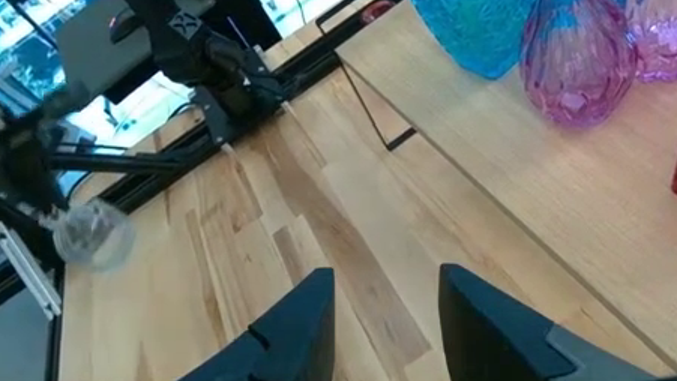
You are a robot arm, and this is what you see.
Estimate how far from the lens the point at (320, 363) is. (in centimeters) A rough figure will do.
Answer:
Approx. 8cm
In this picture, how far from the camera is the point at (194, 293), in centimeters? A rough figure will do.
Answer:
Approx. 57cm
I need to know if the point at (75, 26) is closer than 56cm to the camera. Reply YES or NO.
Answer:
NO
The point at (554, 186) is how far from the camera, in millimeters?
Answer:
Approx. 271mm
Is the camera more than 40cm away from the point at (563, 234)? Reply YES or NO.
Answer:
NO
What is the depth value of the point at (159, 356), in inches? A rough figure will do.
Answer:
Approx. 21in
